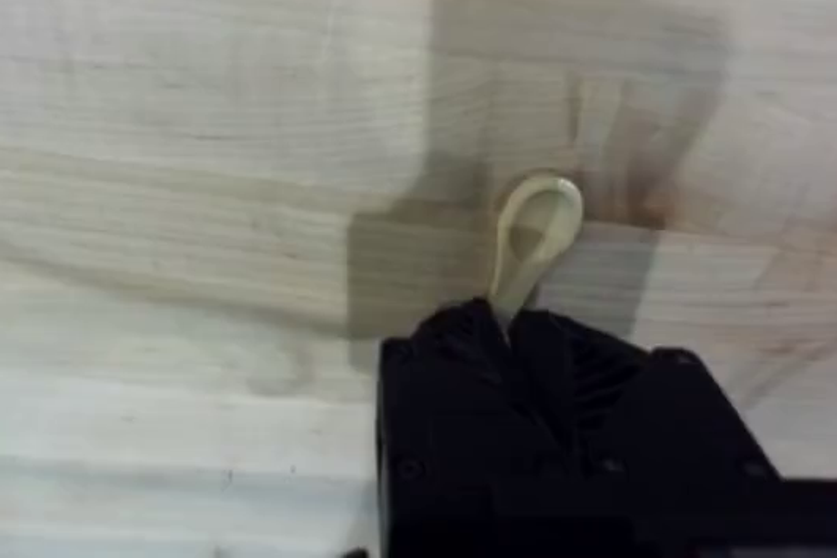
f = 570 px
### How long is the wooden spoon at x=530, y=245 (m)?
0.047 m

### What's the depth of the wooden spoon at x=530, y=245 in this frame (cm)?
20.4 cm

